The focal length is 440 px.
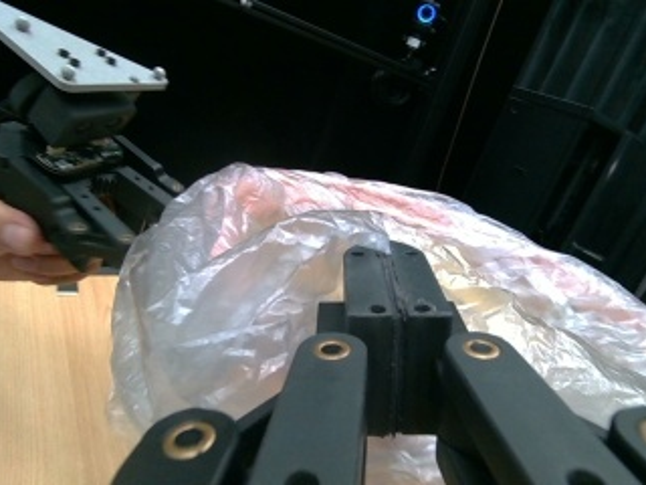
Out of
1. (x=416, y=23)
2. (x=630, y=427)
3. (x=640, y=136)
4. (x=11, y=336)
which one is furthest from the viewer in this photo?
(x=640, y=136)

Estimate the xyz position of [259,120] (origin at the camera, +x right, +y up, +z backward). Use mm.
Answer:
(-204, 395, -1429)

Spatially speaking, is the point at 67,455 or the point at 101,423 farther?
the point at 101,423

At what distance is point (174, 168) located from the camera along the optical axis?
4.621ft

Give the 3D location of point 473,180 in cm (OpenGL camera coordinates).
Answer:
(58.1, 23.7, -166.7)

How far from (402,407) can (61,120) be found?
0.699 ft

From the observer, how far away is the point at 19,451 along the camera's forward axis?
33.3 centimetres

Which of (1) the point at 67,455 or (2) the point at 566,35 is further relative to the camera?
(2) the point at 566,35

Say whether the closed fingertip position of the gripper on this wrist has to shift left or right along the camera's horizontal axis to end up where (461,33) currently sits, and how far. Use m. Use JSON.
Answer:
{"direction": "right", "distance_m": 0.450}

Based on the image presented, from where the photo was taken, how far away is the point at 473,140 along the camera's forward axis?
154.0 cm

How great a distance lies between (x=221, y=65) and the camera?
1.311 meters

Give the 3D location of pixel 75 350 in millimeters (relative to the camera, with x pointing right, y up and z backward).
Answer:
(-241, -106, -438)

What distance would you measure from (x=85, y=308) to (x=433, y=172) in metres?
1.361

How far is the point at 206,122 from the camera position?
1.375 meters

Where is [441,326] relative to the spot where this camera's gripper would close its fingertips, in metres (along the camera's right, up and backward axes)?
(0.007, -0.009, 0.034)

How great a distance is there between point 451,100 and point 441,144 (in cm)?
15.8

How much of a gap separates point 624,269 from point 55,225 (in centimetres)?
230.5

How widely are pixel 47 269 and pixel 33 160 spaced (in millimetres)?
73

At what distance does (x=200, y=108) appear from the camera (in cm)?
134.9

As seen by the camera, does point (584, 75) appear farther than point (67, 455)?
Yes

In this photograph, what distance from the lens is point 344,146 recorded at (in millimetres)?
1576

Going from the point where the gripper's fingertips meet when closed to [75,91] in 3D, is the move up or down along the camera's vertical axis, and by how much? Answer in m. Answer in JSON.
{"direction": "up", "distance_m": 0.075}

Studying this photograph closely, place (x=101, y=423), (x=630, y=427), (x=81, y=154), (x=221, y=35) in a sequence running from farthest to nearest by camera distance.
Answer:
(x=221, y=35), (x=101, y=423), (x=81, y=154), (x=630, y=427)

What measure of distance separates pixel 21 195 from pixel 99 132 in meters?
0.051

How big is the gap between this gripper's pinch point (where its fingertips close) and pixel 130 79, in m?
0.182

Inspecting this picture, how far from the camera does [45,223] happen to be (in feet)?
0.784

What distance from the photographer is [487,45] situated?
4.758 ft
